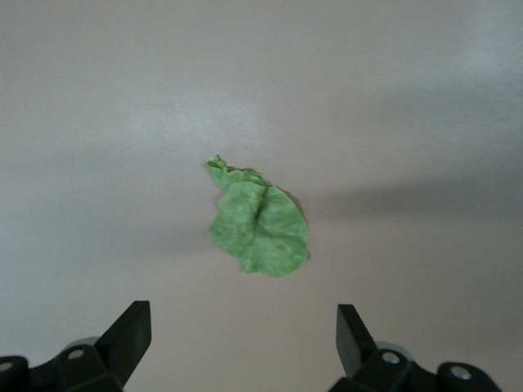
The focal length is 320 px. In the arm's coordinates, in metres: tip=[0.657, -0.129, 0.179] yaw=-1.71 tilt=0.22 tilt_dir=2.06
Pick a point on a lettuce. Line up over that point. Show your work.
Lettuce: at (259, 226)
Spot straight below the gripper: (284, 223)
Gap right in the image ≈ -0.027 m
Gap up in the image ≈ -0.005 m
Image right, in the arm's axes = (cos(yaw), sin(yaw)) = (cos(-1.71), sin(-1.71)) = (-0.139, -0.990)
Image up, in the arm's axes = (-sin(yaw), cos(yaw)) = (0.990, -0.139)
Move = gap right × image right + gap up × image up = -0.027 × (-0.139, -0.990) + (-0.005) × (0.990, -0.139) = (-0.001, 0.027) m
Goal = tip + move = (0.657, -0.129) + (-0.001, 0.027) = (0.656, -0.102) m
Length of the move = √((-0.001)² + 0.027²) = 0.027 m
Lined up before moving (within 0.02 m)? 0.027 ≥ 0.02, so no
